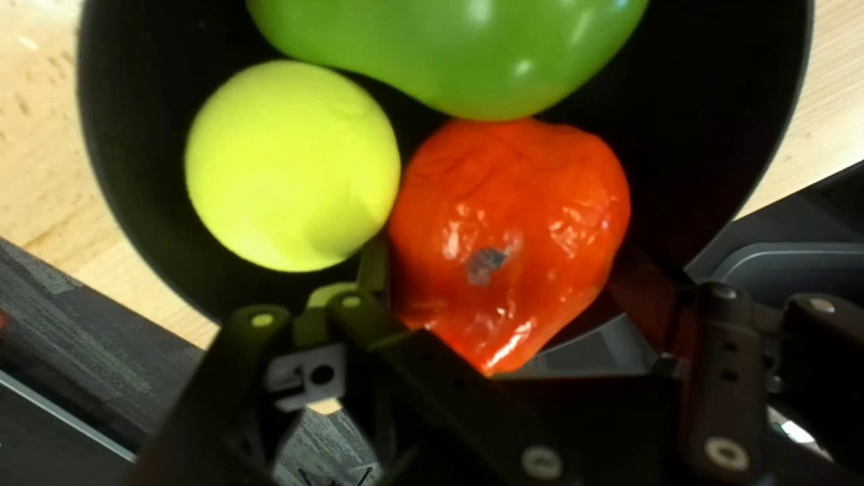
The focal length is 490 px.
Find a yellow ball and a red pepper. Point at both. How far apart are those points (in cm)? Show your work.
Yellow ball: at (292, 154), depth ≈ 12.5 cm
Red pepper: at (511, 214), depth ≈ 13.3 cm
Difference in the image plane ≈ 5.9 cm
Depth difference = 13.3 - 12.5 = 0.8 cm
Total distance = √(difference in the image plane² + depth difference²) = √(5.9² + 0.8²) = 6.0 cm
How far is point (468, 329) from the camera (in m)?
0.141
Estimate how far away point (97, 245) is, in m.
0.194
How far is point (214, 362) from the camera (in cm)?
9.7
